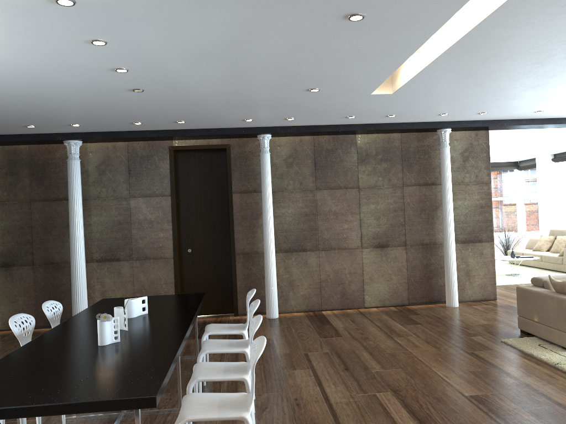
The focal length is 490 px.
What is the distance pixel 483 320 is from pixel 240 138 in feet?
15.0

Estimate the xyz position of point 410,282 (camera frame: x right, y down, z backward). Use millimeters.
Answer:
(2132, 1179, -8201)

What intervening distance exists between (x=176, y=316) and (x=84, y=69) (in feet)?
7.78

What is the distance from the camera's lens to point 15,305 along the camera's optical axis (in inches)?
302

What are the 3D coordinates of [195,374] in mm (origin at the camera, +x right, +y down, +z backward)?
(-654, 1216, -3660)

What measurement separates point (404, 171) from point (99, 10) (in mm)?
6013

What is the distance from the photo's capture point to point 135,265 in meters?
7.83

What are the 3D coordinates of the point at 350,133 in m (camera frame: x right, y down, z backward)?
(1.10, -1.28, -7.96)

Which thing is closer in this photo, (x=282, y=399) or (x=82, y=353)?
(x=82, y=353)

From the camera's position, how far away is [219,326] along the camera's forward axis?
17.3ft

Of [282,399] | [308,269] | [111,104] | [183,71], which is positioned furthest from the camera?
[308,269]

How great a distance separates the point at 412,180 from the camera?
27.0ft

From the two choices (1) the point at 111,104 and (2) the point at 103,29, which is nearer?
(2) the point at 103,29

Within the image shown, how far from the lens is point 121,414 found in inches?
160

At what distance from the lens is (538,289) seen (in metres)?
5.84

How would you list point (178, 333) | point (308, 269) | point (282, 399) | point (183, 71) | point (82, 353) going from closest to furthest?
point (82, 353) → point (178, 333) → point (282, 399) → point (183, 71) → point (308, 269)

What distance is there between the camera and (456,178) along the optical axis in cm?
828

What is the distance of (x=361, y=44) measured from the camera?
13.3 feet

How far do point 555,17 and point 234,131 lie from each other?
4.79m

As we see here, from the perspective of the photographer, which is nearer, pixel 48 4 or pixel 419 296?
pixel 48 4

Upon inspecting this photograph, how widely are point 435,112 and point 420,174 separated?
1.40 metres

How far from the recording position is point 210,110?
20.6 feet

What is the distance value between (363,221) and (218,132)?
2.79m
